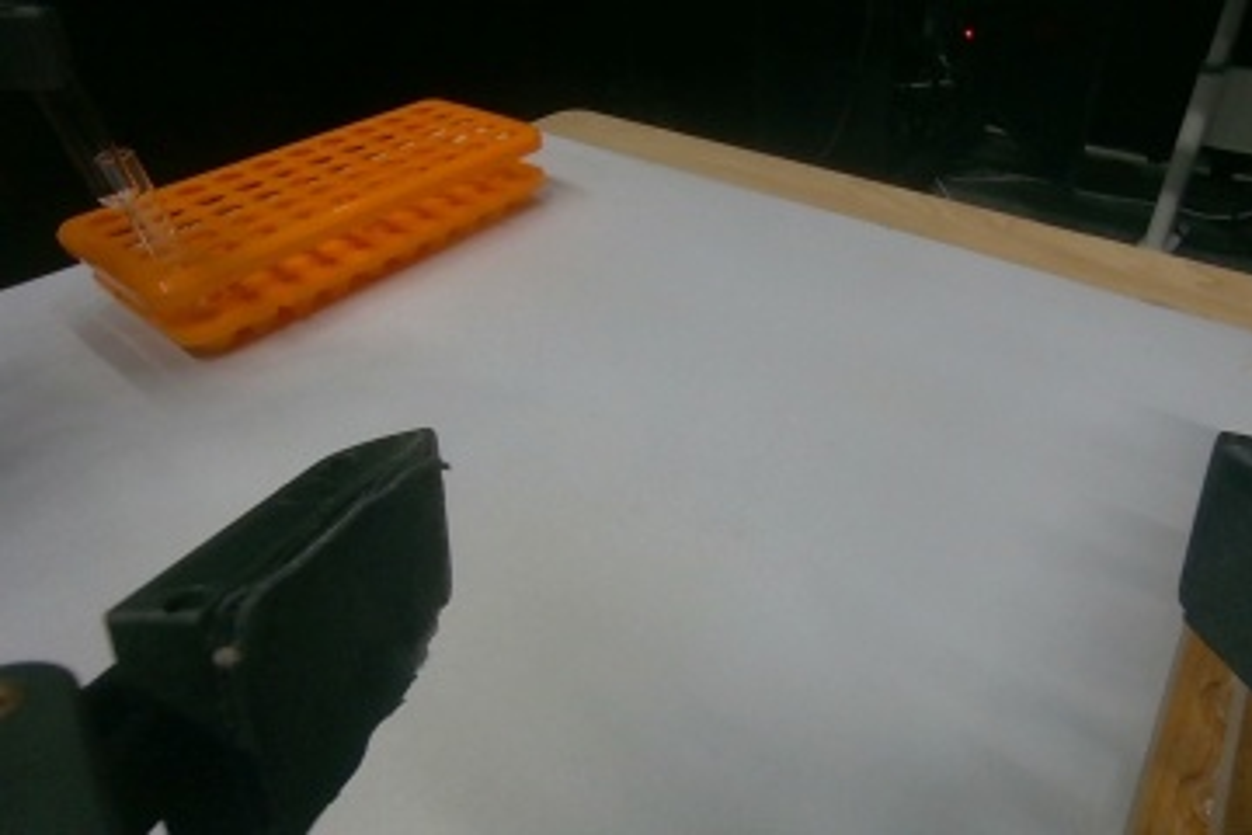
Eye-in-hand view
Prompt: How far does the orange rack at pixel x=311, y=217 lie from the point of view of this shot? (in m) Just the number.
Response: 0.397

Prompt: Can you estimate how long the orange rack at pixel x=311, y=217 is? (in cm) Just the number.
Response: 22.9

